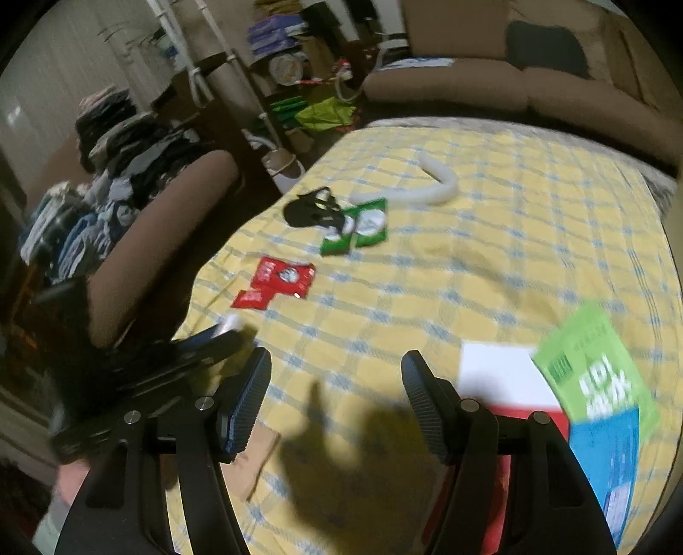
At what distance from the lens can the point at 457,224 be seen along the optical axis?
20.5cm

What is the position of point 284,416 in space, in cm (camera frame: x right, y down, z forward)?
(-3.6, 9.5, 17.0)

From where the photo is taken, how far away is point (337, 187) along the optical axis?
0.314 m

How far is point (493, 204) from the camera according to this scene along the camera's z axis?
21.1cm

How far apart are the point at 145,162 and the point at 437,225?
33.39 inches

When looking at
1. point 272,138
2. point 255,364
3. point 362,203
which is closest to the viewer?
point 255,364

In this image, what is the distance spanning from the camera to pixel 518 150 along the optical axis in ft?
0.804

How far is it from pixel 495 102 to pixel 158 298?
46.91 inches

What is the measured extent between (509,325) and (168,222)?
0.764 metres

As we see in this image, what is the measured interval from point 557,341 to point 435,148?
282 mm

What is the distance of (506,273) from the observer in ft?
0.528

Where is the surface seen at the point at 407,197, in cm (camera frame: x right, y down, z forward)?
(7.2, -8.6, 24.4)

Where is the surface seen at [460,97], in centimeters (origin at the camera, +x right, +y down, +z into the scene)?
(40.8, -60.8, 62.3)

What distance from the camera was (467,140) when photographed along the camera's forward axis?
0.292 meters

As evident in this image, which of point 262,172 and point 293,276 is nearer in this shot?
point 293,276

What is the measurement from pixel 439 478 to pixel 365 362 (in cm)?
9.3

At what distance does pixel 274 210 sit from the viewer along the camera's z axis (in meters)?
0.339

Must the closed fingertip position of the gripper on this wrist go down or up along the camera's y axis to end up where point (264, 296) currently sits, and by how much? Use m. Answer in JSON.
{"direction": "up", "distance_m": 0.025}

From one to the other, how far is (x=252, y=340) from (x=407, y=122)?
0.433m

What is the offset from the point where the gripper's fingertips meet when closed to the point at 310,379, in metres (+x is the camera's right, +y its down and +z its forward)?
(-0.018, 0.032, 0.051)

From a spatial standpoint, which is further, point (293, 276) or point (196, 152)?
point (196, 152)

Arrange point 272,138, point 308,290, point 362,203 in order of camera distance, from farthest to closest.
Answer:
point 272,138, point 362,203, point 308,290

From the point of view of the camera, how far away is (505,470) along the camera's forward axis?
0.323 ft

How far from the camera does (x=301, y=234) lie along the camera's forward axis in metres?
0.278

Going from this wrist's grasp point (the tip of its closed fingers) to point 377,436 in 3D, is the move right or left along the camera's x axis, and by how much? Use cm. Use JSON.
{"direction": "right", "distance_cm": 2.5}

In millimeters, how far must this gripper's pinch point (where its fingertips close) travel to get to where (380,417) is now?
56

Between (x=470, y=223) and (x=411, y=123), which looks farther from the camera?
(x=411, y=123)
